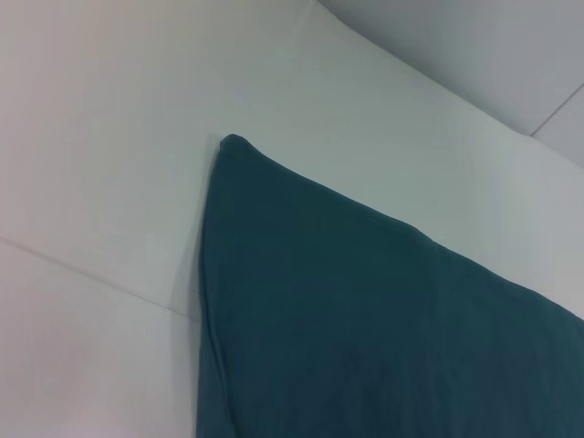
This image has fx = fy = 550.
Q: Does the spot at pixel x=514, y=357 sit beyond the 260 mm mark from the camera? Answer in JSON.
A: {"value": true}
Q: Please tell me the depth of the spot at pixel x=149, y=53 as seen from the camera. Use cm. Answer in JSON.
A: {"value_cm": 45.4}
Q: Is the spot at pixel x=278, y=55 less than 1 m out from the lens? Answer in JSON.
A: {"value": true}
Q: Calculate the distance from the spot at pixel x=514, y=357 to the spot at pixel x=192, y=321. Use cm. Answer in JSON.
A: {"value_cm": 26.3}
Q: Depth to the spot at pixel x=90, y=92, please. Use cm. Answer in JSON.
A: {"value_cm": 38.2}
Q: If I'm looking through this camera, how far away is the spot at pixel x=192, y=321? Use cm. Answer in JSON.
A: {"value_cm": 29.8}
